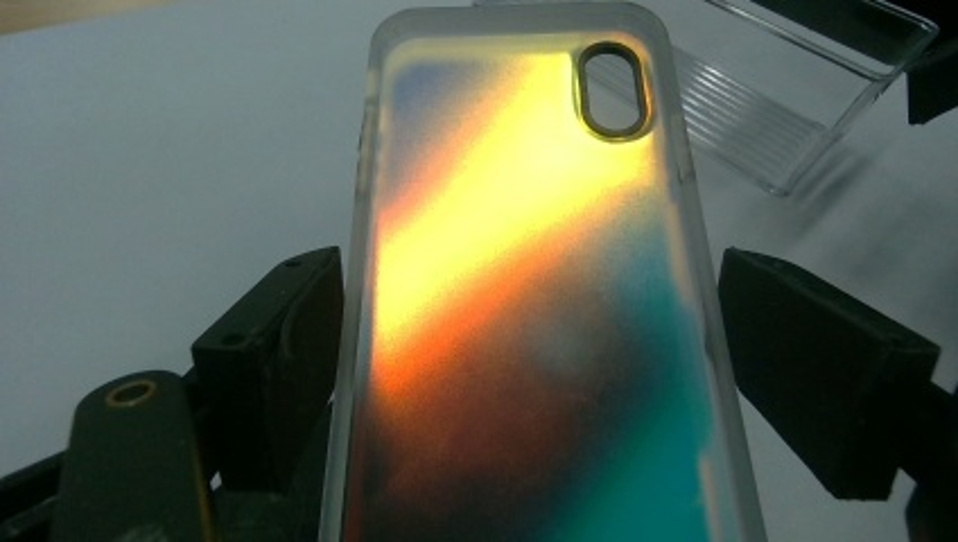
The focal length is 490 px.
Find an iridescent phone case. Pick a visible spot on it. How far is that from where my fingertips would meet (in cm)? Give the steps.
Where the fingertips would meet: at (522, 279), depth ≈ 11.2 cm
Iridescent phone case: at (536, 423), depth ≈ 7.9 cm
Forward = object depth − fingertip depth = 7.9 − 11.2 = -3.3 cm
Right of the fingertips ≈ -0.1 cm
Down from the fingertips ≈ 2.2 cm
Total distance = √(forward² + right² + down²) = √((-3.3)² + (-0.1)² + 2.2²) = 4.0 cm
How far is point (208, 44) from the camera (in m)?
0.29
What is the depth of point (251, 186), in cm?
22.2
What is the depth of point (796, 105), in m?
0.32
